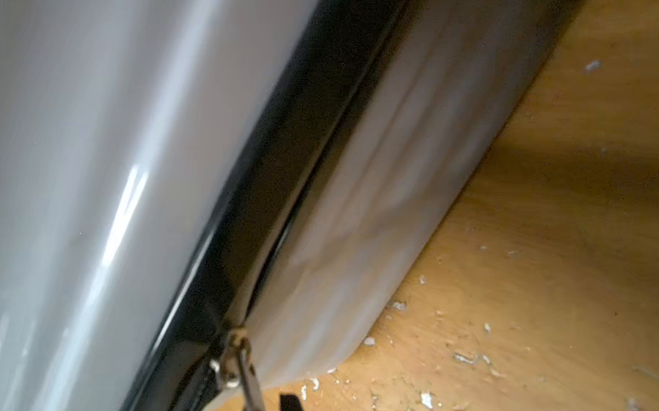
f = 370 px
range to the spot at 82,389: 6.9cm
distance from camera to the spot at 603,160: 15.9cm
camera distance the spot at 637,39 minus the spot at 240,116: 9.9cm
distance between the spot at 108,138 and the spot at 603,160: 17.0cm
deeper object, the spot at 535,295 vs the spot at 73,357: the spot at 535,295
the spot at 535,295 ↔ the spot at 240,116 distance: 14.8cm
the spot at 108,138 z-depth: 5.0cm
